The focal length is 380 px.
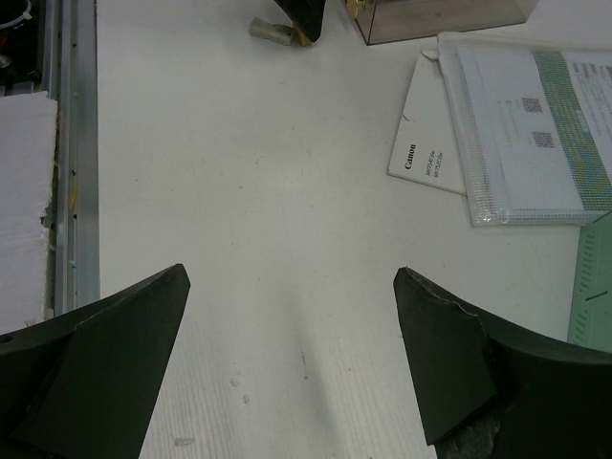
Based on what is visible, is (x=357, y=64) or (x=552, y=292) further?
(x=357, y=64)

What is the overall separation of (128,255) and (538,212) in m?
0.378

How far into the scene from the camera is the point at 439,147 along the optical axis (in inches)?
15.06

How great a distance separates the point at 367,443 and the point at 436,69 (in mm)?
379

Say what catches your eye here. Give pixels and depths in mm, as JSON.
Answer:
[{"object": "eraser", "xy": [273, 30], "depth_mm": 447}]

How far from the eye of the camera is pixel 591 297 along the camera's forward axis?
0.998 ft

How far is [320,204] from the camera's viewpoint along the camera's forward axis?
359 mm

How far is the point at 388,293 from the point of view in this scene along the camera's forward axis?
0.323 meters

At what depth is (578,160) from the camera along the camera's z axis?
0.373 metres

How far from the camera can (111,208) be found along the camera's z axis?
0.350 metres

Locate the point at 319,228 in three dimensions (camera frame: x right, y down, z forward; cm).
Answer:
(1.2, -0.7, 34.8)

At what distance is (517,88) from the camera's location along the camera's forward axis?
1.331 feet

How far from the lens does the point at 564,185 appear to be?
0.360 meters

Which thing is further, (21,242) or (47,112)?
(47,112)

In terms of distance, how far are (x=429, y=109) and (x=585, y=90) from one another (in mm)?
183

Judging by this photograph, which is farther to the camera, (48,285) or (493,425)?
(48,285)

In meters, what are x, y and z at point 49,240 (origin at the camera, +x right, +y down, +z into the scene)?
(-0.231, 0.005, 0.333)

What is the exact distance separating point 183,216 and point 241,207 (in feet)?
0.179
